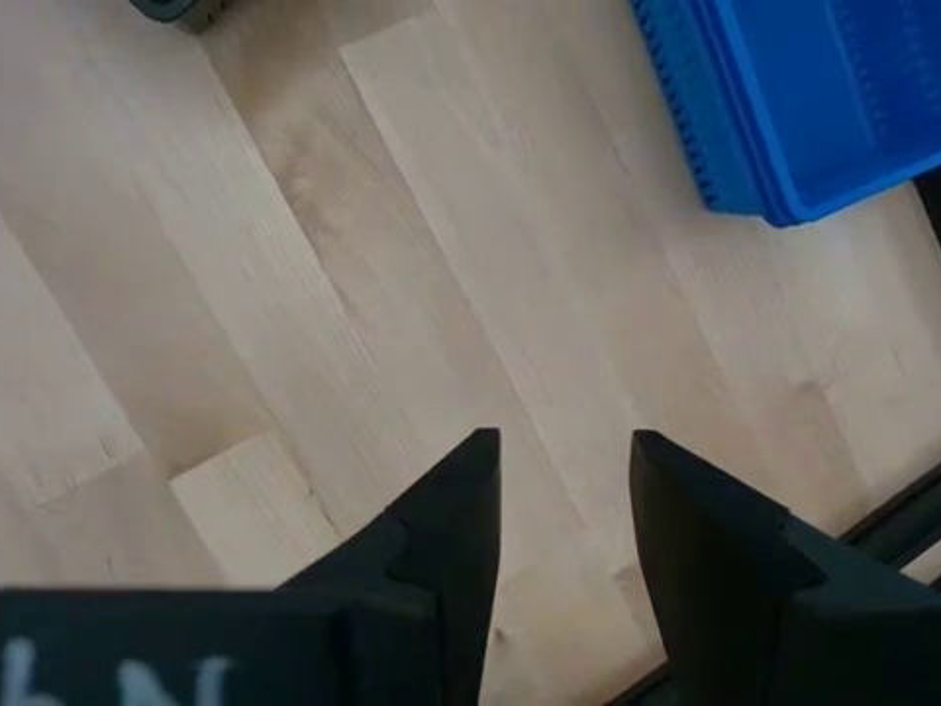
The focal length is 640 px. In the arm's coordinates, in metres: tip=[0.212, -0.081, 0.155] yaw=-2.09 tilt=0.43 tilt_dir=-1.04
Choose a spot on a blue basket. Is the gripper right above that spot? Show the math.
Blue basket: pixel (834, 95)
Spot straight below the gripper: (440, 403)
Error right in the picture ≈ 0.183 m
Error up in the picture ≈ 0.146 m
Picture right, in the arm's axes = (cos(yaw), sin(yaw)) = (cos(-2.09), sin(-2.09)) = (-0.496, -0.868)
Picture up, in the arm's axes = (-sin(yaw), cos(yaw)) = (0.868, -0.496)
Move = error right × picture right + error up × picture up = 0.183 × (-0.496, -0.868) + 0.146 × (0.868, -0.496) = (0.036, -0.231) m
New position = tip + move = (0.212, -0.081) + (0.036, -0.231) = (0.248, -0.312) m
Length of the move = √(0.036² + (-0.231)²) = 0.234 m
Lined up (within 0.02 m)? 0.234 ≥ 0.02, so no
